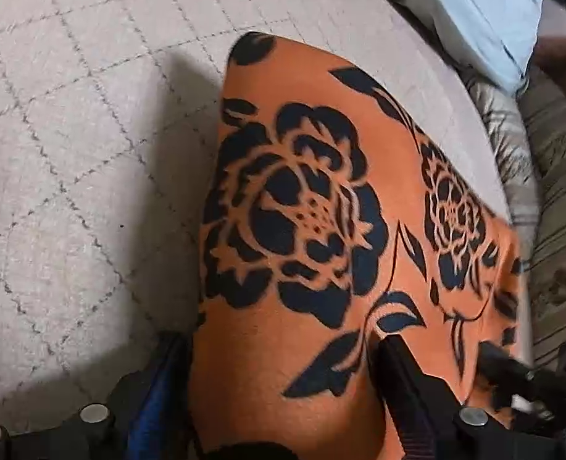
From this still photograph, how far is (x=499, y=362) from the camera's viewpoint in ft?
0.701

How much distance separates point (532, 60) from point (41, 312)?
93.2cm

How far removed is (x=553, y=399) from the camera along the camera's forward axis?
192 mm

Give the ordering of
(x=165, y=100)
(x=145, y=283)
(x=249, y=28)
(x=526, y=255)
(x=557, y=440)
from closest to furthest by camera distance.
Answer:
(x=557, y=440), (x=145, y=283), (x=165, y=100), (x=249, y=28), (x=526, y=255)

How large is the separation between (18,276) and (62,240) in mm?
19

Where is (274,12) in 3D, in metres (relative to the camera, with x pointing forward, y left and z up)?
(0.235, 0.005, 0.152)

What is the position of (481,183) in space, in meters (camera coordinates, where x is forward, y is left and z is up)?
(0.482, -0.277, 0.069)

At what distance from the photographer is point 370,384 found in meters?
0.099

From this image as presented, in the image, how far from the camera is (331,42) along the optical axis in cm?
27.9

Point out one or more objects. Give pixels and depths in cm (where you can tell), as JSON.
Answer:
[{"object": "orange black-flowered fabric garment", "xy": [318, 280]}, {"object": "beige quilted sofa seat", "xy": [9, 126], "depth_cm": 9.9}]

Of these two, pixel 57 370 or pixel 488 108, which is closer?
pixel 57 370

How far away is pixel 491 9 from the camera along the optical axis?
17.47 inches

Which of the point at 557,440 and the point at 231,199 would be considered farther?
the point at 231,199

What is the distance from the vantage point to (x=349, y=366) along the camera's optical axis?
9.3cm

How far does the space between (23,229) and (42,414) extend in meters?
0.056

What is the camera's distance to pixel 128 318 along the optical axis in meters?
0.114

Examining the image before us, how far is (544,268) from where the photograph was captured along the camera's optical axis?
540 millimetres

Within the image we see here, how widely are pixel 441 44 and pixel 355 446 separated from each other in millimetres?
653
